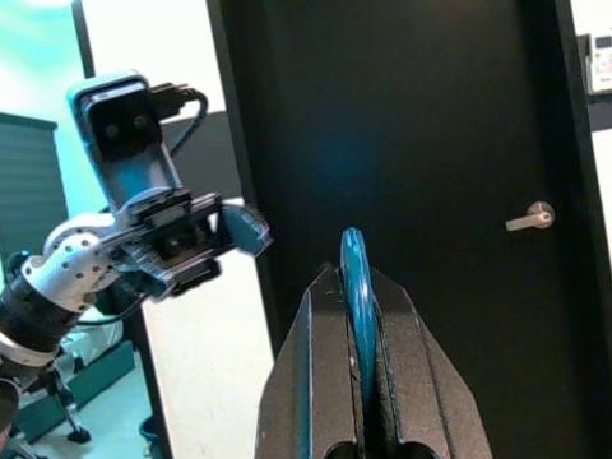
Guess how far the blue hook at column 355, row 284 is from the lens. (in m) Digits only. 0.087
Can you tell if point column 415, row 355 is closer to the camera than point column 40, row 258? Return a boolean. True
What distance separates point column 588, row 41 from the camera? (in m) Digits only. 1.023
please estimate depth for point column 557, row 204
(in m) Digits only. 1.200
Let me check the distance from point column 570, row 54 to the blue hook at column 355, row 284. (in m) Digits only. 1.143
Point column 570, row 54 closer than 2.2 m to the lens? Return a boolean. True
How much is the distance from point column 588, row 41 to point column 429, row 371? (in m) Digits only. 1.169
